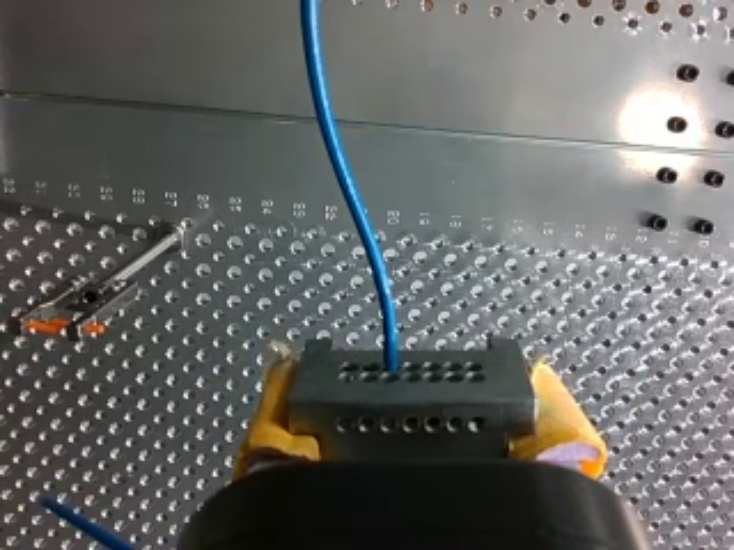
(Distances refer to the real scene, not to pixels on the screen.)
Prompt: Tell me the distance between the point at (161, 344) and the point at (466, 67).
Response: I'd say 26.7 cm.

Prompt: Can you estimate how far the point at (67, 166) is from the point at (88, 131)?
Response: My estimate is 2.6 cm.

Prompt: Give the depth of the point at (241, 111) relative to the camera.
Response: Roughly 42.5 cm from the viewpoint.

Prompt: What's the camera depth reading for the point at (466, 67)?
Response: I'd estimate 41.2 cm.

